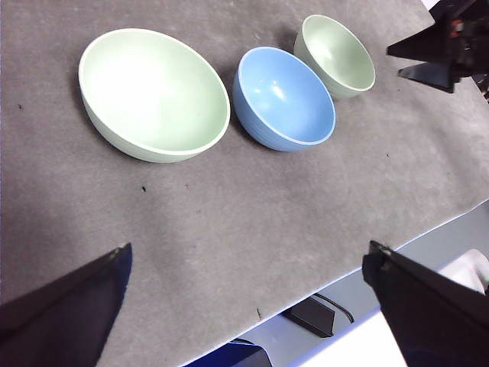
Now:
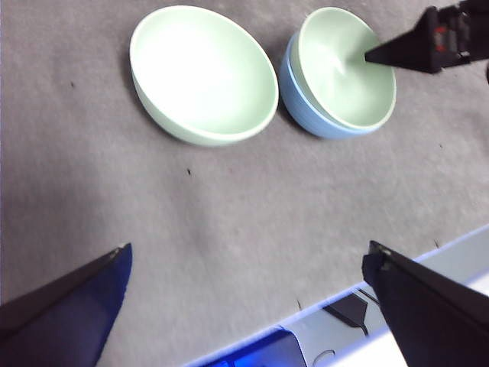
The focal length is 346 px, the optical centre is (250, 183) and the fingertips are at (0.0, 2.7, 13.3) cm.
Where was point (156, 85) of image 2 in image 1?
[107, 104]
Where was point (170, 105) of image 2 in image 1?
[122, 124]
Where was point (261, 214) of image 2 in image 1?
[219, 227]
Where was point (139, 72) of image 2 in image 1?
[88, 92]
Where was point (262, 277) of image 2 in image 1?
[221, 289]
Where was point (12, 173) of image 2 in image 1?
out of view
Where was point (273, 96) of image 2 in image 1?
[225, 113]
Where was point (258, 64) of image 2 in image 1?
[209, 82]
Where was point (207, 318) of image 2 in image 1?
[165, 334]
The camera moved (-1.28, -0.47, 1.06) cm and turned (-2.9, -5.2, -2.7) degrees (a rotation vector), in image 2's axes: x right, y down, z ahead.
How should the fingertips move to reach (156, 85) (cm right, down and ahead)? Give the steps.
In image 1: (107, 104)
Lens distortion: small, but the point shifts too little to triangulate reliably
Estimated depth ≈ 32.9 cm
Right of the camera = (x − centre x) × depth ÷ focal length = (156 − 250) × 32.9 ÷ 346 = -8.9 cm
Down from the camera = (y − centre y) × depth ÷ focal length = (85 − 183) × 32.9 ÷ 346 = -9.3 cm
From the fingertips = (right, down, depth) − fingertips = (-8.9, -9.3, 32.9) − (0.0, 2.7, 13.3) = (-8.9, -12.0, 19.6) cm
Between the fingers? no
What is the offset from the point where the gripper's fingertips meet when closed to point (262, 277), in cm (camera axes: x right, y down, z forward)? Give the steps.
In image 1: (221, 289)
Lens distortion: small
With the camera's turn undone = (221, 289) rotated by (2.9, 5.2, 2.7) degrees = (248, 269)
Parallax in x = 248 − 262 = -14 px
Pixels from centre = 248 − 250 = -2 px
Depth = (focal length × move right − pixels from centre × move ahead) ÷ parallax = (346 × (-1.28) − (-2) × 1.06) ÷ (-14) = (-442.88 − (-2.12)) ÷ (-14) = -440.76 ÷ (-14) = 31.5 cm
Right of the camera = (x − centre x) × depth ÷ focal length = (262 − 250) × 31.5 ÷ 346 = 1.1 cm
Down from the camera = (y − centre y) × depth ÷ focal length = (277 − 183) × 31.5 ÷ 346 = 8.6 cm
From the fingertips = (right, down, depth) − fingertips = (1.1, 8.6, 31.5) − (0.0, 2.7, 13.3) = (1.1, 5.9, 18.2) cm
Between the fingers? no
